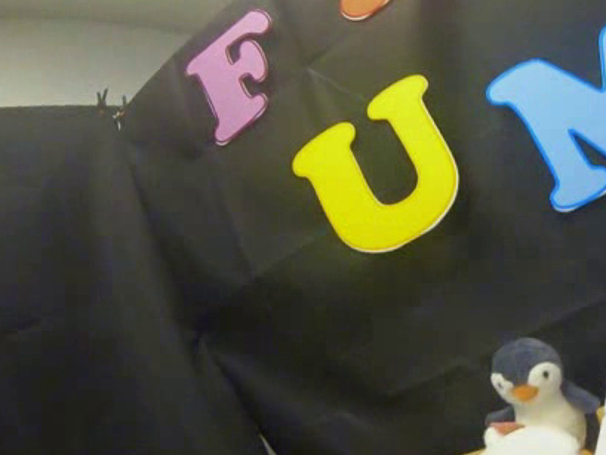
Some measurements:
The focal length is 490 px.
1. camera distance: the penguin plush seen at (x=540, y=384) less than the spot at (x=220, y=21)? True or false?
True.
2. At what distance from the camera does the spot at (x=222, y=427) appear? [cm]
109.0
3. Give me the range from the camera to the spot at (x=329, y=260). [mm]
1041
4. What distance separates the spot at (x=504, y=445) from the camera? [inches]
19.7
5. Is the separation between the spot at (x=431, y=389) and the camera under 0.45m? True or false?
False.
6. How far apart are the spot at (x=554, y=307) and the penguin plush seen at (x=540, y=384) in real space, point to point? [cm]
28.8
